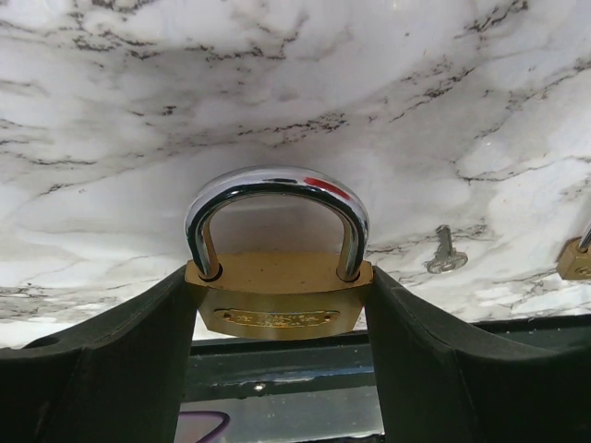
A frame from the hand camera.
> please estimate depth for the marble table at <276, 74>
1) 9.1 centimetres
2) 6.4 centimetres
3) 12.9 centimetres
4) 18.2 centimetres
1
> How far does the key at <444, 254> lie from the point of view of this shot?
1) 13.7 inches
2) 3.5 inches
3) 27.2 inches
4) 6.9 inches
4
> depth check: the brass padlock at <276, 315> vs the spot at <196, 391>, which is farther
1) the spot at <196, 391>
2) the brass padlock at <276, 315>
1
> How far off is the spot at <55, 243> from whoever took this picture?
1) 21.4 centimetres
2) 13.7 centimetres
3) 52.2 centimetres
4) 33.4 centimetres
2
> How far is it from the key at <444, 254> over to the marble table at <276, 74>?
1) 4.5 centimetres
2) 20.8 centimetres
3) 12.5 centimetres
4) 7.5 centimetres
3
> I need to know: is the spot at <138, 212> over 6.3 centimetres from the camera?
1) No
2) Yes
2
